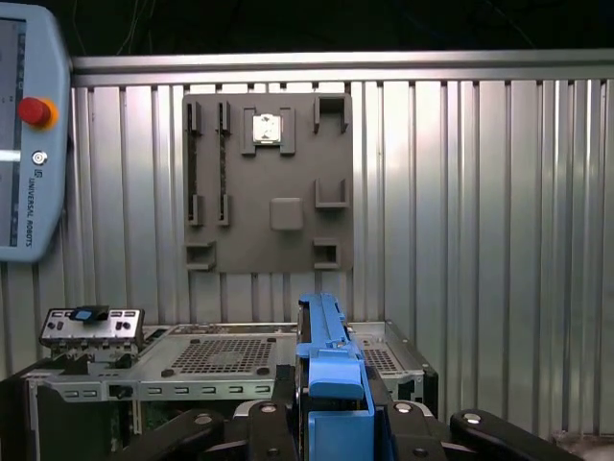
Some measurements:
The grey fixture plate at column 270, row 182 to pixel column 322, row 121, how far? I'd say 99 mm.
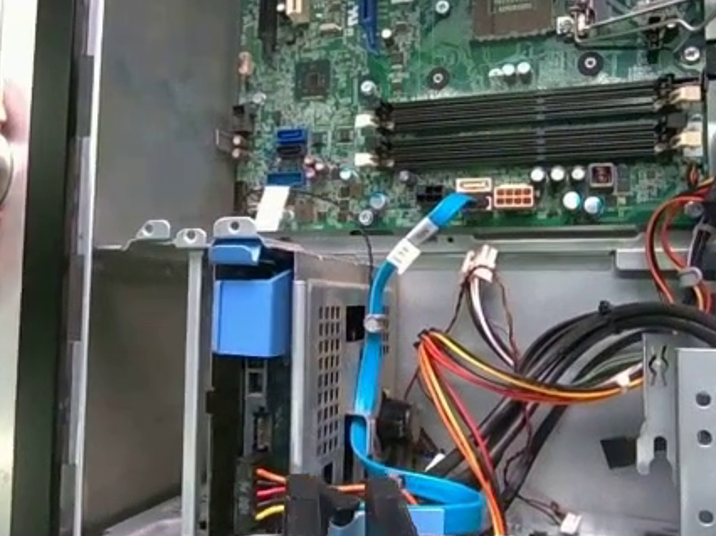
Pixel column 205, row 375 to pixel column 110, row 424, how far? I'd say 73 mm.
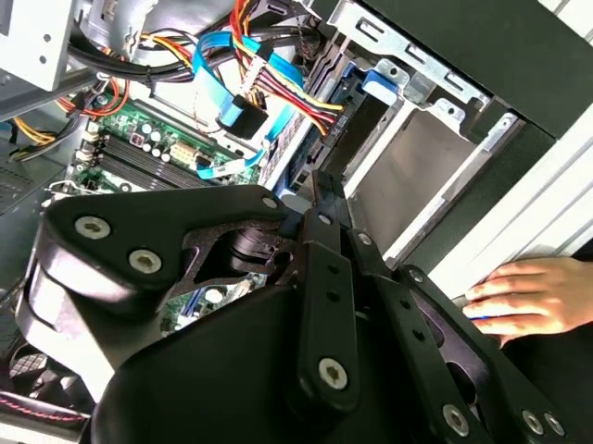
Pixel column 490, row 306 to the blue bracket at column 381, row 81, how far? I'd say 338 mm.
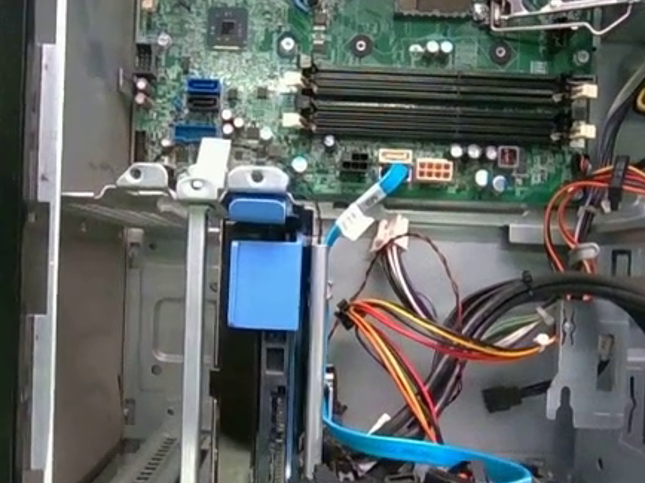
Pixel column 462, row 195 to the disk at column 262, row 358, how far? I'd say 182 mm.
